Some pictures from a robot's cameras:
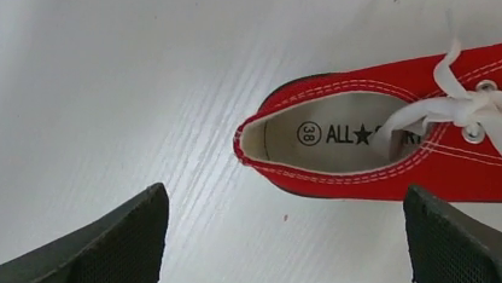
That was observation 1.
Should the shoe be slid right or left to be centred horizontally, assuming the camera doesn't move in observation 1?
Left
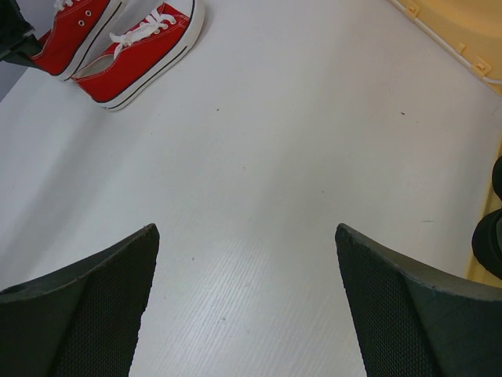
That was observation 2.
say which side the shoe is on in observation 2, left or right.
Left
